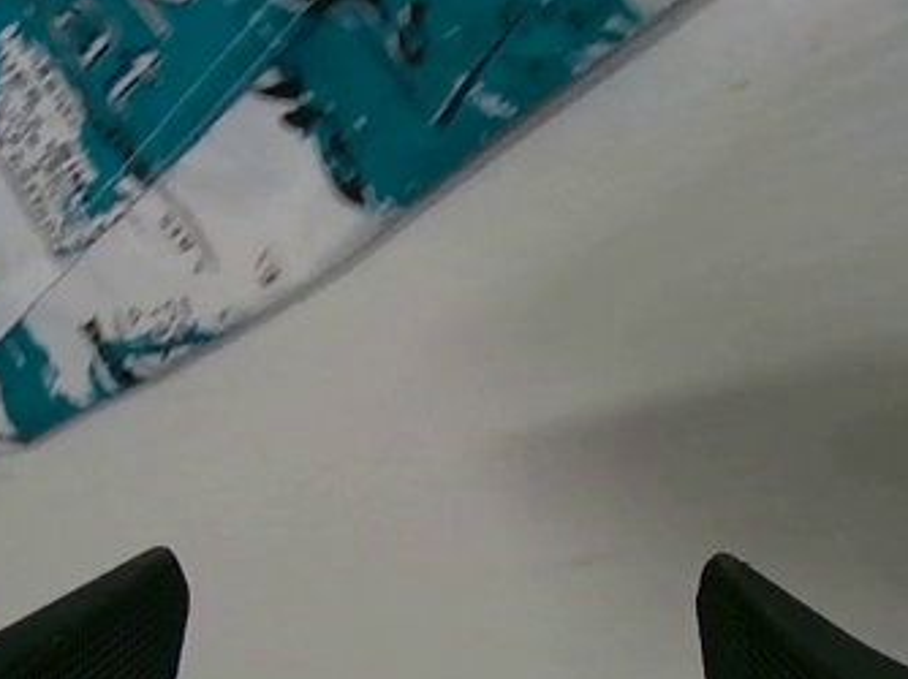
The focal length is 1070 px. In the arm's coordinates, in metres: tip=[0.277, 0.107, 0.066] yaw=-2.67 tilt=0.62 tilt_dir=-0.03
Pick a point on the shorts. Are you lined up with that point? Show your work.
Shorts: pixel (23, 80)
Spot straight below the gripper: (611, 396)
Gap right in the image ≈ -0.137 m
Gap up in the image ≈ 0.036 m
Image right, in the arm's axes = (cos(yaw), sin(yaw)) = (cos(-2.67), sin(-2.67)) = (-0.891, -0.454)
Image up, in the arm's axes = (-sin(yaw), cos(yaw)) = (0.454, -0.891)
Move = gap right × image right + gap up × image up = -0.137 × (-0.891, -0.454) + 0.036 × (0.454, -0.891) = (0.138, 0.030) m
New position = tip + move = (0.277, 0.107) + (0.138, 0.030) = (0.415, 0.137) m
Length of the move = √(0.138² + 0.030²) = 0.141 m
Lined up (within 0.02 m)? 0.141 ≥ 0.02, so no
